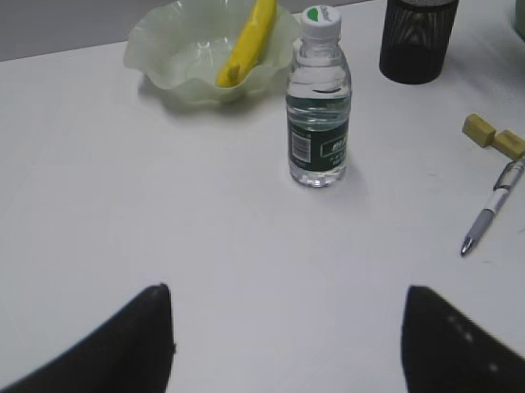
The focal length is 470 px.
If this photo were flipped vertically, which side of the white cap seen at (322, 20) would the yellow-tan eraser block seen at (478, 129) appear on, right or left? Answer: Right
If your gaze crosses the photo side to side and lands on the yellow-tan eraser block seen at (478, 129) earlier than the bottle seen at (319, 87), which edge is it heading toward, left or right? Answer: Left
